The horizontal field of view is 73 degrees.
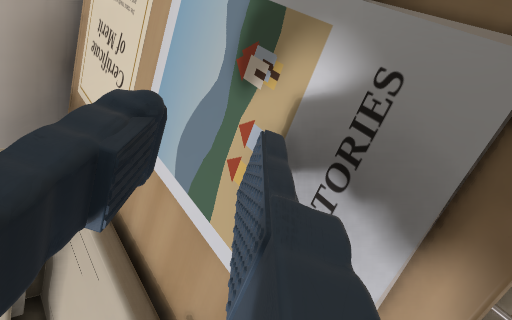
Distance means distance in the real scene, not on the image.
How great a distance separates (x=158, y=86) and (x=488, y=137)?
210 mm

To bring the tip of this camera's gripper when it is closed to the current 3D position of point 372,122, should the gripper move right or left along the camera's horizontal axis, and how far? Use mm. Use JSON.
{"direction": "right", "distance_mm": 47}

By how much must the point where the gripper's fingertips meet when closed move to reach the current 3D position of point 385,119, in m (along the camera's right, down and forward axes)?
(0.050, -0.015, -0.021)

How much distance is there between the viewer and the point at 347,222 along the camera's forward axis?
136mm

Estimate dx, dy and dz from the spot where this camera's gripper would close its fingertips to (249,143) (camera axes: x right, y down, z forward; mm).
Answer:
(0, -9, 34)

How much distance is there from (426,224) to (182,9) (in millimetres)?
193

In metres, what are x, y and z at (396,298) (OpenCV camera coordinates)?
(0.051, 0.050, 0.125)

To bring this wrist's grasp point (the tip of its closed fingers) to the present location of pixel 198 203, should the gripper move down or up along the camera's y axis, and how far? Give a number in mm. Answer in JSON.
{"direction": "down", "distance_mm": 26}

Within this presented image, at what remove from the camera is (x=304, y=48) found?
0.493 feet

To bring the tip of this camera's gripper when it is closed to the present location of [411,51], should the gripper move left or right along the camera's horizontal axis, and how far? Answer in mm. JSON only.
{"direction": "right", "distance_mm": 56}

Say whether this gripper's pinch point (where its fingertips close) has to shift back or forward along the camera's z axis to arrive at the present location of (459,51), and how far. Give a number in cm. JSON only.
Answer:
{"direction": "back", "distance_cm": 4.0}

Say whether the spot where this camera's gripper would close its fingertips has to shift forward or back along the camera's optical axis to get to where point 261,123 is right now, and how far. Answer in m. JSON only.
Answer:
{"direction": "forward", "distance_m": 0.027}

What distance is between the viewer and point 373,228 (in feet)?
0.418

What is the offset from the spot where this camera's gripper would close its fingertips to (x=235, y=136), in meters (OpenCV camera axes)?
(-0.007, -0.013, 0.042)

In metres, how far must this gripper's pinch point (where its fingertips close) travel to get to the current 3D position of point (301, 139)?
0.027

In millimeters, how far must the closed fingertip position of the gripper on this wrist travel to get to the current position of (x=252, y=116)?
39

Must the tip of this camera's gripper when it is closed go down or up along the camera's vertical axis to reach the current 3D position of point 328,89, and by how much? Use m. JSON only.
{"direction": "up", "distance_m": 0.030}

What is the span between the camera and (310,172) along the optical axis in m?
0.149

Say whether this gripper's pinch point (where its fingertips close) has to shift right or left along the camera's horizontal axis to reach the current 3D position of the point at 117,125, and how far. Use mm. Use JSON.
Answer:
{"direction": "left", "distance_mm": 36}

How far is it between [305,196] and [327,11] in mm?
78
